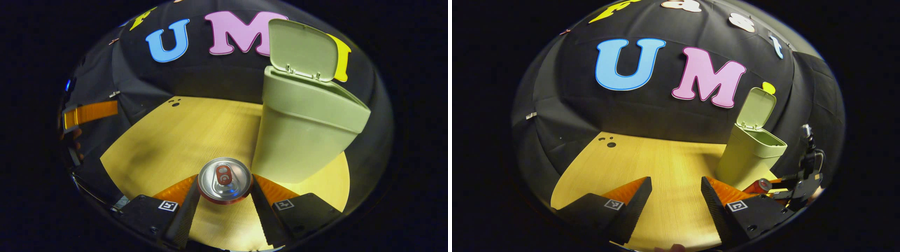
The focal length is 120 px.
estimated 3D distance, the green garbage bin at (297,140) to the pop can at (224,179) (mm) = 128
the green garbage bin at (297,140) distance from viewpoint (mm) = 149
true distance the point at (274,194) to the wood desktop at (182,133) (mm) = 448
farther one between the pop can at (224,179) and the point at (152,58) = point at (152,58)
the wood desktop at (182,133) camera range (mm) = 466
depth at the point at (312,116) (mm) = 110
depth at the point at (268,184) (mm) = 108
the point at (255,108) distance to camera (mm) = 584
